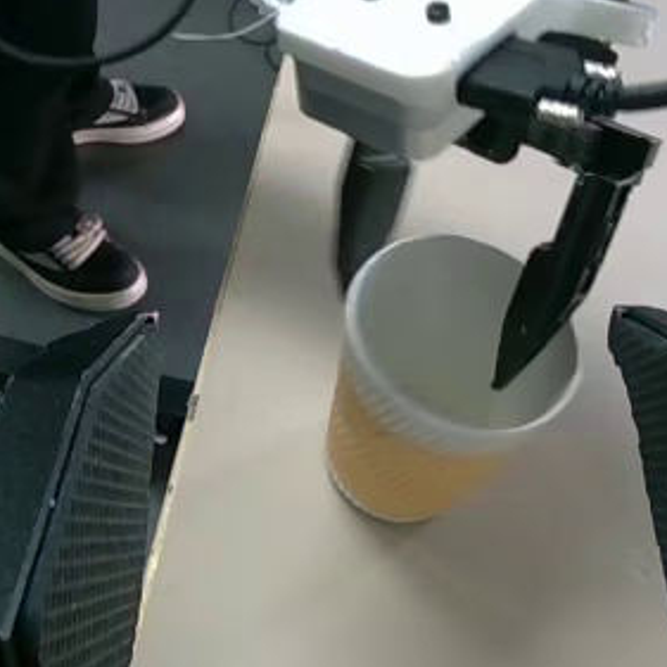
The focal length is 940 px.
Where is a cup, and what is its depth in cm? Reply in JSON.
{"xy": [423, 433], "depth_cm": 25.3}
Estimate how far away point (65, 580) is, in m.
0.066
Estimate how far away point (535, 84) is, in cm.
20.2
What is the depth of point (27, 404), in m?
0.077
